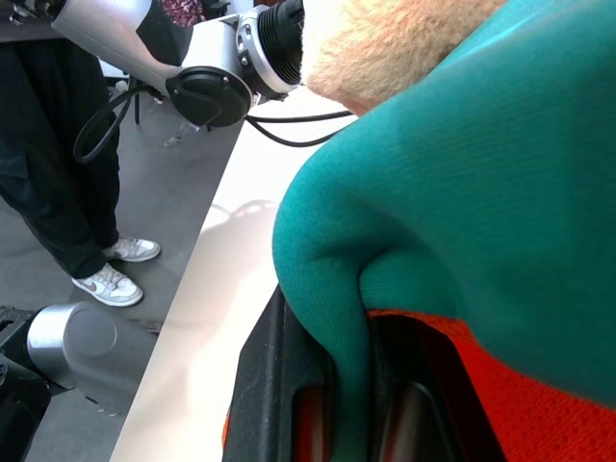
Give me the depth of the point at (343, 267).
Its depth is about 2.4 inches.
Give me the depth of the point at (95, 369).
Its depth is about 14.0 inches.
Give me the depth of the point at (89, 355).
Its depth is about 13.8 inches.
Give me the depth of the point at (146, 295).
Its depth is about 41.8 inches.
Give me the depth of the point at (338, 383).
Its depth is about 2.5 inches.
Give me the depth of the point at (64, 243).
Its depth is about 36.9 inches.
